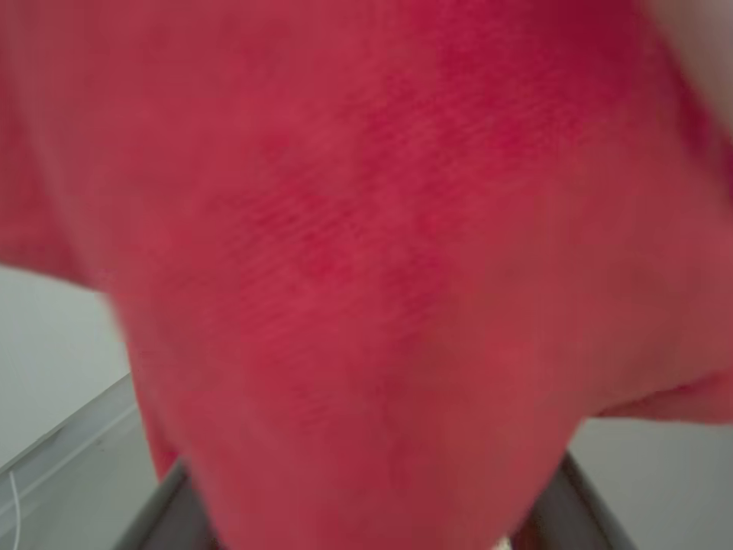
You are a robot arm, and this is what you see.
Which one is closer up, the spot at pixel (12,435) or the spot at pixel (691,524)?
the spot at pixel (691,524)
Does the gap between the lens and the spot at pixel (650,462) exceed 780mm? Write 1 for yes and 0 for no.
0
For this image, determine the depth of the spot at pixel (28,504). (Unit: mm)
Looks like 535mm.
Please determine how far apart the spot at pixel (650,462) and the spot at pixel (28,504) are. (Unit: mm)
Close to 907mm.
